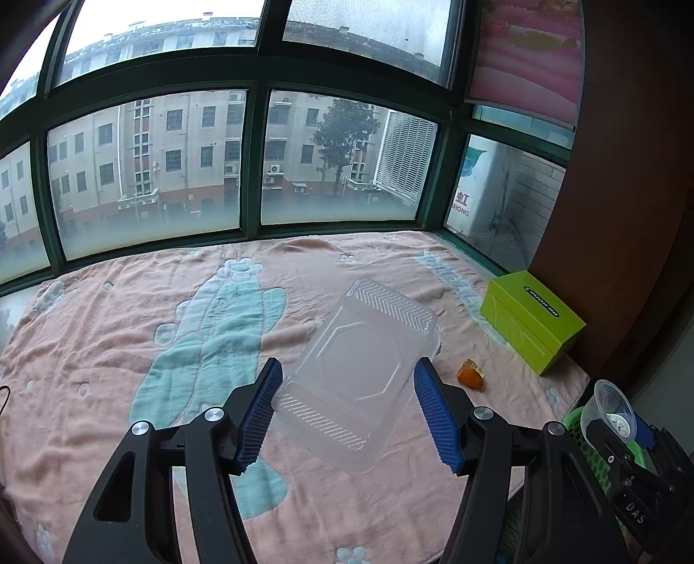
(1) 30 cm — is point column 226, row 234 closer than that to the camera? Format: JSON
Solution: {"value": false}
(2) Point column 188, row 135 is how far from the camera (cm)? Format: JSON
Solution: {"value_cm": 47.0}
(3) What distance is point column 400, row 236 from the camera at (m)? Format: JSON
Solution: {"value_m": 0.833}
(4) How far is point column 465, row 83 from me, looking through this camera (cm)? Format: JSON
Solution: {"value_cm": 61.2}
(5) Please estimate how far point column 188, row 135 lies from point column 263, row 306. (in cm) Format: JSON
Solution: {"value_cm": 46.0}
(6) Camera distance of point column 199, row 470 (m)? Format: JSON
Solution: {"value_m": 0.048}
